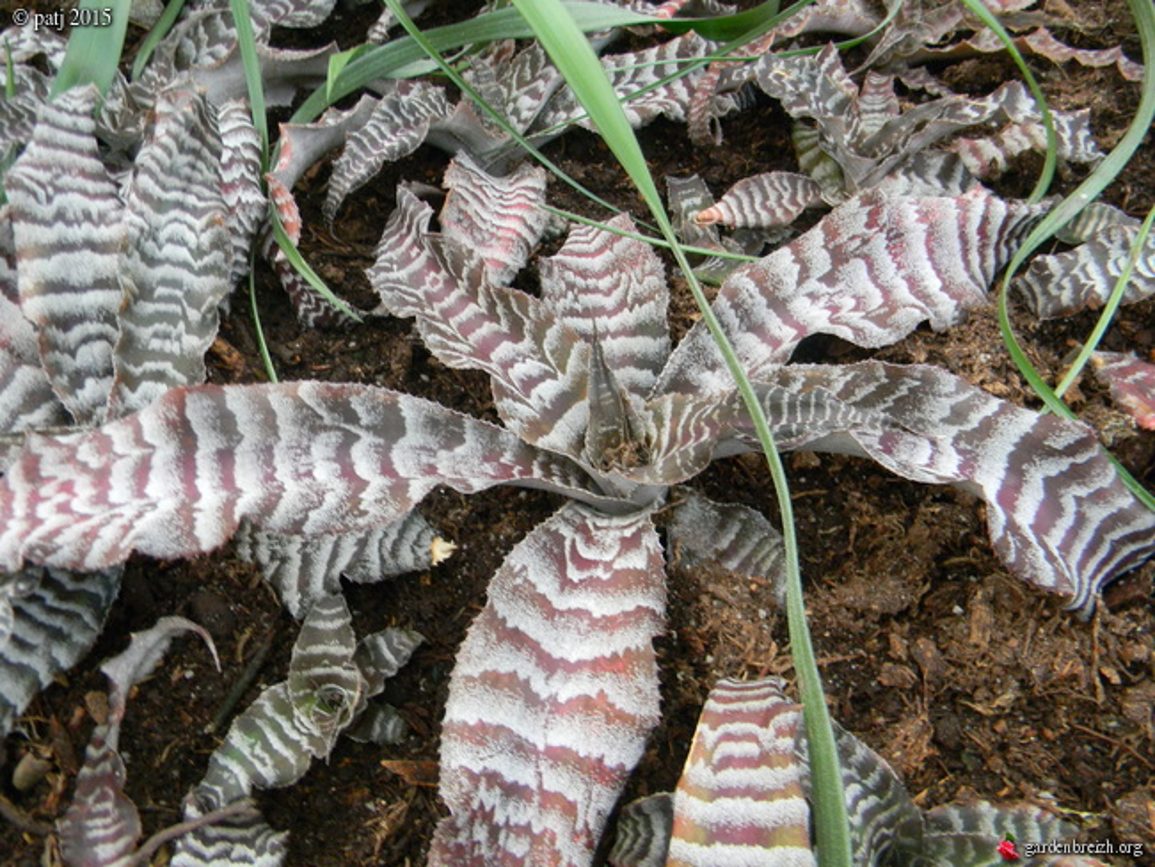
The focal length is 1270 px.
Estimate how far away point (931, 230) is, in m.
0.470
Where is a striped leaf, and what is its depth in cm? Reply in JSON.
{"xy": [855, 283], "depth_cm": 46.3}
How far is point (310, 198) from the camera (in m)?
0.536
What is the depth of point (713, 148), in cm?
58.1
